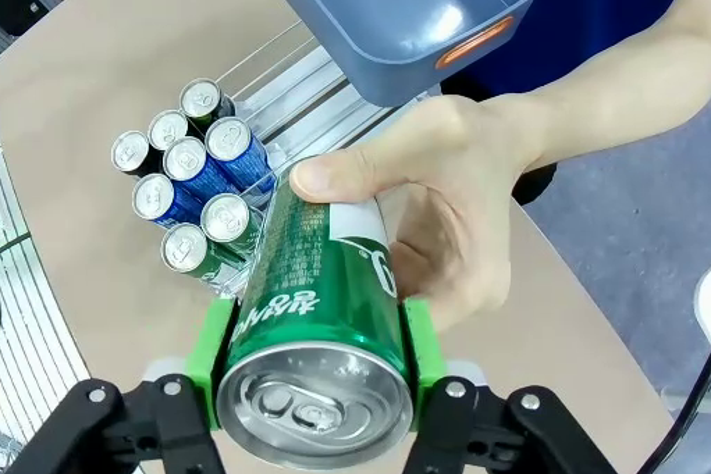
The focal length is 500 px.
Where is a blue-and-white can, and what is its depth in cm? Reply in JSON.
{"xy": [188, 164], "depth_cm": 53.2}
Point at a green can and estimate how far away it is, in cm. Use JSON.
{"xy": [312, 391], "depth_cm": 11.6}
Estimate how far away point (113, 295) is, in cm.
65.4
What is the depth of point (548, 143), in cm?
25.8
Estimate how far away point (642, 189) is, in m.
1.42
